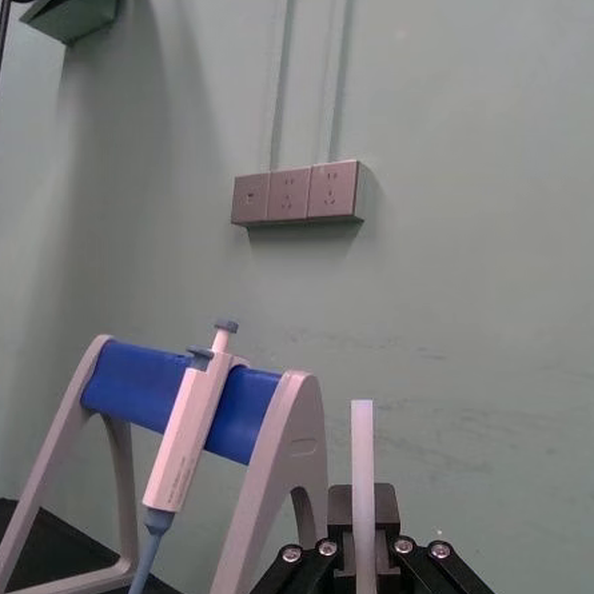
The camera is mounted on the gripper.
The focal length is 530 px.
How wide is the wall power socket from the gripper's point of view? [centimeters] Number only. 9.2
